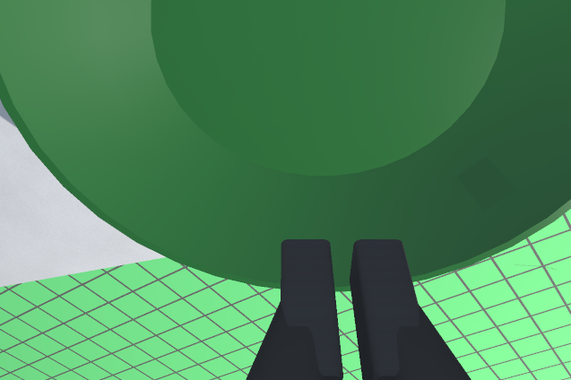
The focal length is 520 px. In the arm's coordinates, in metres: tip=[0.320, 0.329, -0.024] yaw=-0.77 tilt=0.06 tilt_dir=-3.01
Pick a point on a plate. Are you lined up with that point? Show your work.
Plate: at (304, 74)
Where the gripper would land: (328, 59)
Gap right in the image ≈ -0.007 m
Gap up in the image ≈ -0.006 m
Image right, in the arm's axes = (cos(yaw), sin(yaw)) = (cos(-0.77), sin(-0.77)) = (0.718, -0.696)
Image up, in the arm's axes = (-sin(yaw), cos(yaw)) = (0.696, 0.718)
Move = gap right × image right + gap up × image up = -0.007 × (0.718, -0.696) + (-0.006) × (0.696, 0.718) = (-0.009, 0.001) m
New position = tip + move = (0.320, 0.329) + (-0.009, 0.001) = (0.311, 0.330) m
Distance to move = √((-0.009)² + 0.001²) = 0.009 m
Lined up (within 0.02 m)? 0.009 < 0.02, so yes
